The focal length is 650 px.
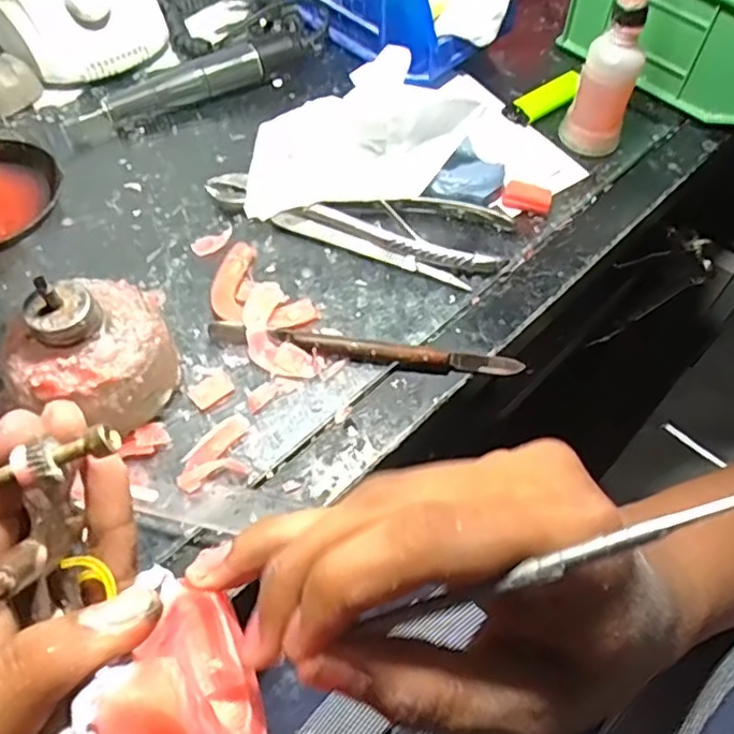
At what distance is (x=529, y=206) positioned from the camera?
1.378ft

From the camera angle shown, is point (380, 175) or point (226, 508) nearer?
point (226, 508)

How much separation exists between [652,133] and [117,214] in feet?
1.254

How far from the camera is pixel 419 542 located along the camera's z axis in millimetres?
157

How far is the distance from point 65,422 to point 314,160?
10.90 inches

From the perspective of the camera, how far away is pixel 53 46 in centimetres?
46.1

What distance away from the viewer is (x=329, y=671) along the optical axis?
6.58 inches

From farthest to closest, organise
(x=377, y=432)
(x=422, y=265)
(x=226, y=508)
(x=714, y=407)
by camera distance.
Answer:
(x=714, y=407), (x=422, y=265), (x=377, y=432), (x=226, y=508)

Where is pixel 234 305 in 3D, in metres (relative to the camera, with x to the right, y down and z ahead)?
(-0.075, -0.036, 0.376)

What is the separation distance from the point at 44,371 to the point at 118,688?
0.641 feet

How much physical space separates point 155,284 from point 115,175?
100 millimetres

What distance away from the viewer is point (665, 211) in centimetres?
50.1

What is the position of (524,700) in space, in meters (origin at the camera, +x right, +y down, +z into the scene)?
(0.043, 0.089, 0.173)

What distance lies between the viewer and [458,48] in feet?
1.534

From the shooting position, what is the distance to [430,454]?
45.9 cm

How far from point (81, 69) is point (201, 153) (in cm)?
11.1

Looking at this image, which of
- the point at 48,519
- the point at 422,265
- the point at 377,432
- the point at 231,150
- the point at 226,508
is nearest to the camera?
the point at 48,519

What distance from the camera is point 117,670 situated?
14.5 centimetres

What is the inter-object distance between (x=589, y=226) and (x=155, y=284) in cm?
27.9

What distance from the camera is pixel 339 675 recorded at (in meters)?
0.167

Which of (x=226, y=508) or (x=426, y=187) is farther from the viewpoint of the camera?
(x=426, y=187)

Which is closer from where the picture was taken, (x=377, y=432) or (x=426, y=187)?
(x=377, y=432)

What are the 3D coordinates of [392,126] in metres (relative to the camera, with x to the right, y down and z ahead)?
(0.017, -0.153, 0.407)
